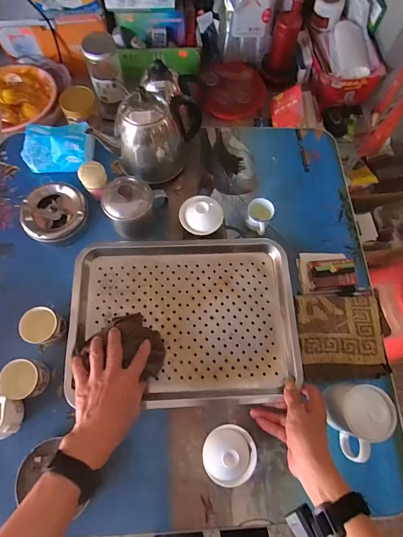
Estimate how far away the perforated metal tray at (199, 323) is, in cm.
55.8
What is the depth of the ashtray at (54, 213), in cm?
62.6
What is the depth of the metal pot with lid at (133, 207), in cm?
60.5
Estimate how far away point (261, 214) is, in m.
0.611
